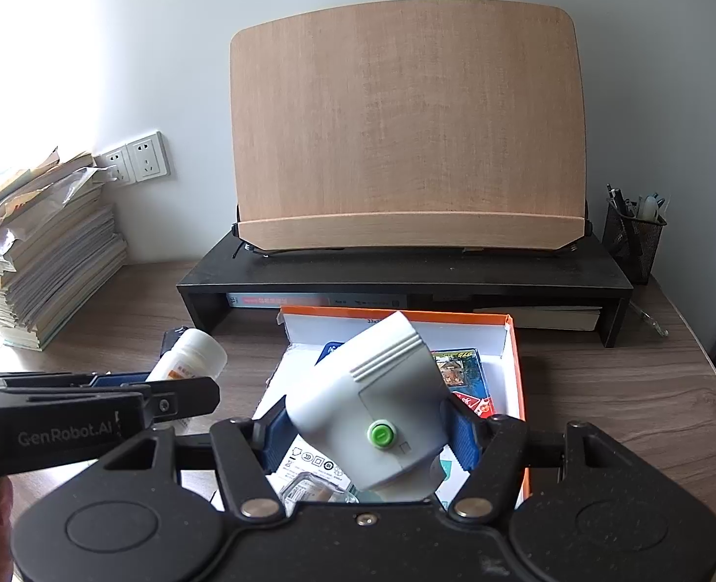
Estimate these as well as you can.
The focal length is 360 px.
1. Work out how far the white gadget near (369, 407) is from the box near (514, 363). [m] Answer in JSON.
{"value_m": 0.201}
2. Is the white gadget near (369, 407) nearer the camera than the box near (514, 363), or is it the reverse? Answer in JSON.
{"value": "white gadget"}
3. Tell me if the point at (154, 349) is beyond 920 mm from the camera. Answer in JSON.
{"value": false}
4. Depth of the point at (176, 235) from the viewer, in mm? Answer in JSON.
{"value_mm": 623}
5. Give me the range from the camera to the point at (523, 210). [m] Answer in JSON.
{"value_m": 0.344}
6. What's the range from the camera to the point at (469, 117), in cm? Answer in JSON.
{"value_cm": 32.7}
